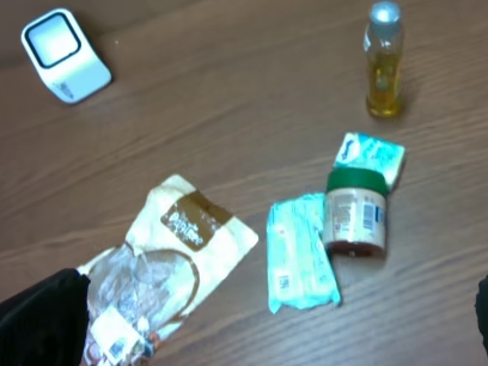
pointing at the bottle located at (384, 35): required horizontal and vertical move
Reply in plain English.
About 9.2 centimetres to the right and 1.2 centimetres up.

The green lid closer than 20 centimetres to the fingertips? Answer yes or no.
no

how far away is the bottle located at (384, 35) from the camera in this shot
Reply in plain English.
Around 39.6 centimetres.

